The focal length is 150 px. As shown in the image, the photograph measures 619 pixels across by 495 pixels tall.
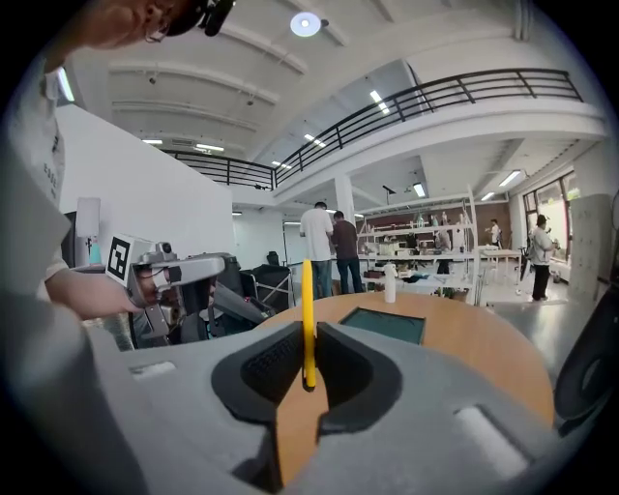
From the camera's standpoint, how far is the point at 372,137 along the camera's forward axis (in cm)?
199.5

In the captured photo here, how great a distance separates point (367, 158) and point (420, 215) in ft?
4.40

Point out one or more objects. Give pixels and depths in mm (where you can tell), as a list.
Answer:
- box [382,325]: 392 mm
- thin yellow utility knife [308,289]

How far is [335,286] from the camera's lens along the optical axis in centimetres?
257.9

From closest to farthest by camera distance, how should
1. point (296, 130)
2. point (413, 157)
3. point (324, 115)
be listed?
point (413, 157)
point (324, 115)
point (296, 130)

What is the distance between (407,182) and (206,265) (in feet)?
15.07

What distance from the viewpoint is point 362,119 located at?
7.561 ft

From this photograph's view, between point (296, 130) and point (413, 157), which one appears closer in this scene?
point (413, 157)

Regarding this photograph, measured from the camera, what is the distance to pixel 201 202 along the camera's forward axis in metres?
1.70

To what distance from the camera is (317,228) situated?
2024mm

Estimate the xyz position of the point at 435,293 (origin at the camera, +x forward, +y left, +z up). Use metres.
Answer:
(2.060, -2.188, -0.800)

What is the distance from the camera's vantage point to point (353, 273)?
233.0 cm

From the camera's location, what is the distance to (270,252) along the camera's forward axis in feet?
17.35

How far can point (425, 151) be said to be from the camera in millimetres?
1668

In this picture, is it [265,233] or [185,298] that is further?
[265,233]

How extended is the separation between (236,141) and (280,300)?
7.17 meters

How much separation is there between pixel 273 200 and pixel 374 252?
3.27 metres

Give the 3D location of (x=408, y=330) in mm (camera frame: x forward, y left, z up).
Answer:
(337, -274, -232)
